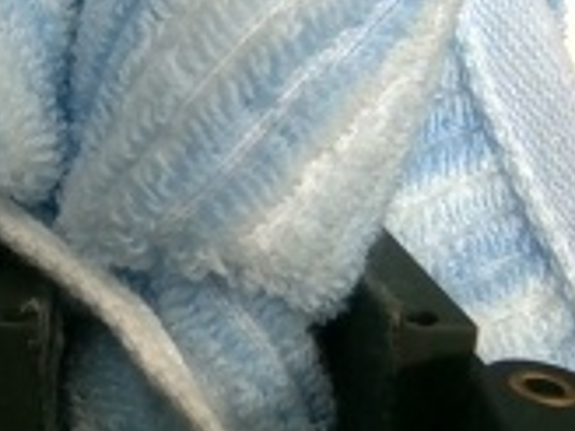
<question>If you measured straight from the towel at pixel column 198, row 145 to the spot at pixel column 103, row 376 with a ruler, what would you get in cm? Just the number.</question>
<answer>2.7</answer>
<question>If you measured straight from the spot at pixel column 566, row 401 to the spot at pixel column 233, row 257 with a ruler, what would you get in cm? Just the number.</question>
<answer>3.2</answer>
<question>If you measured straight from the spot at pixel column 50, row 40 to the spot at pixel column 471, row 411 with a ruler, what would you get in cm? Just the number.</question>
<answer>5.7</answer>
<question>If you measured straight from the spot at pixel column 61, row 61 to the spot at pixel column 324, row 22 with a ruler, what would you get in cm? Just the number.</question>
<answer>2.9</answer>
